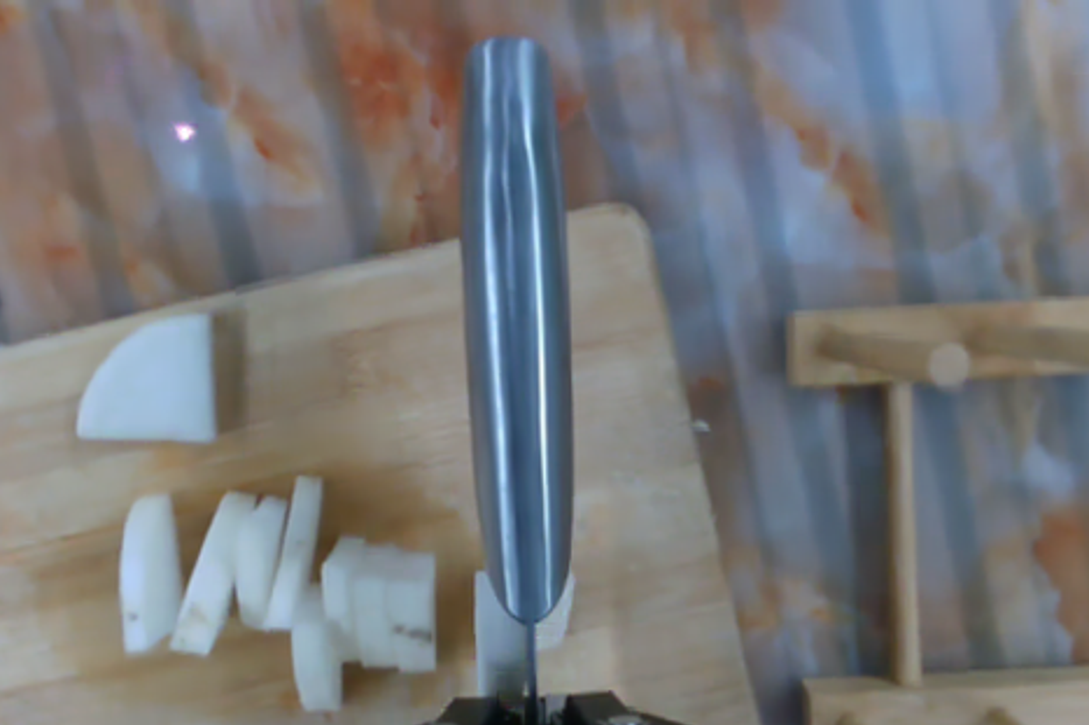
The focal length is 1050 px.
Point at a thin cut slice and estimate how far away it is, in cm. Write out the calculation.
Position in the image: (211, 586)
Endpoints: (191, 653), (240, 492)
Apparent span = sqrt((240 - 191)^2 + (653 - 492)^2) = 168 px
Real span ≈ 4.8 cm
Depth = focal length * real span / apparent span = 1050 * 4.8 / 168 = 30.0 cm
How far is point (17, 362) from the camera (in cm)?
31.3
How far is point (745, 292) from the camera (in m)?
0.323
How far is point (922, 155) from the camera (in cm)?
31.7
